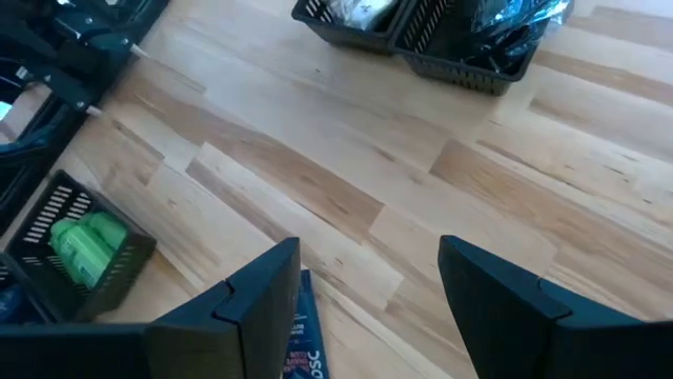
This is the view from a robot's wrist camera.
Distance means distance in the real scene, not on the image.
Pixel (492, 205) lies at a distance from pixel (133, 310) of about 38.7 centimetres.
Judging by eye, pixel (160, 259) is 38.0 centimetres from the camera.
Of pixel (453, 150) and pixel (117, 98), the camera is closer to pixel (453, 150).
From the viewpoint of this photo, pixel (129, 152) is 44.3 centimetres away.
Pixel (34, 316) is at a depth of 38.8 centimetres.
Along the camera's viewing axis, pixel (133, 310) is 37.3 centimetres out.
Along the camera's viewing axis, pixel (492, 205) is 28.5 centimetres out.
